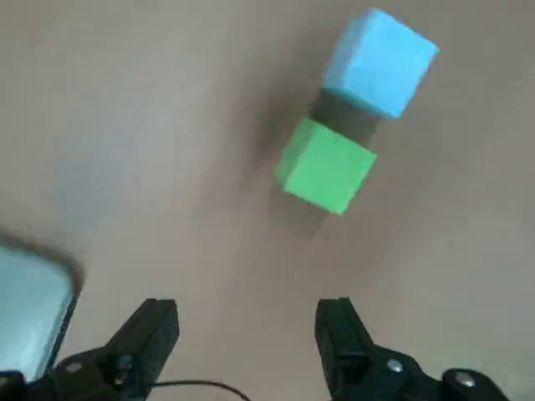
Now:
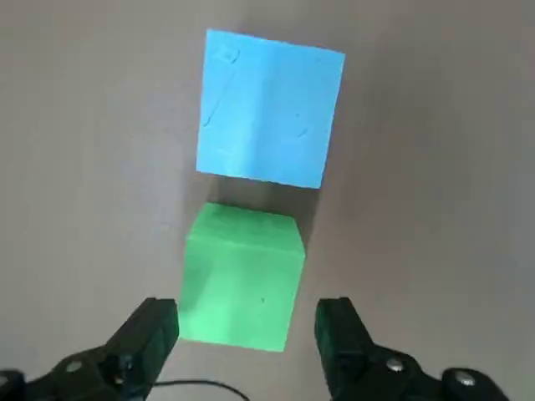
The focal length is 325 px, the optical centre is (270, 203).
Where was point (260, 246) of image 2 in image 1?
[356, 144]
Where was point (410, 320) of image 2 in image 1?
[399, 234]
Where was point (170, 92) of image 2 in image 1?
[313, 37]
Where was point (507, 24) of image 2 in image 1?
[509, 65]
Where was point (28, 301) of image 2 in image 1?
[160, 151]
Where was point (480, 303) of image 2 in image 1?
[441, 234]
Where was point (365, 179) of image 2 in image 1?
[405, 132]
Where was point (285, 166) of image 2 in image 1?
[388, 100]
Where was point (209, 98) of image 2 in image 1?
[365, 48]
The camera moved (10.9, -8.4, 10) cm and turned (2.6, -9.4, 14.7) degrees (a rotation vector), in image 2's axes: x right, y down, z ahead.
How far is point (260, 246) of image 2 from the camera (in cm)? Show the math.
Match in image 1: (356, 144)
Lens distortion: small
Corrected for the turn = (356, 144) rotated by (-2.6, 9.4, -14.7) degrees = (397, 128)
Disparity in x = 397 - 260 = 137 px
Pixels from centre = 397 - 270 = 127 px
Depth = (focal length * move right - pixels from centre * move ahead) / disparity = (325 * 10.9 - 127 * 10) / 137 = (3542.5 - 1270) / 137 = 2272.5 / 137 = 16.6 cm
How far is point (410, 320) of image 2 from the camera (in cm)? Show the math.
Match in image 1: (399, 234)
Lens distortion: small
Corrected for the turn = (399, 234) rotated by (-2.6, 9.4, -14.7) degrees = (472, 208)
Disparity in y = 208 - 320 = -112 px
Pixels from centre = 208 - 203 = 5 px
Depth = (focal length * move down - pixels from centre * move ahead) / disparity = (325 * (-8.4) - 5 * 10) / (-112) = (-2730 - 50) / (-112) = -2780 / (-112) = 24.8 cm
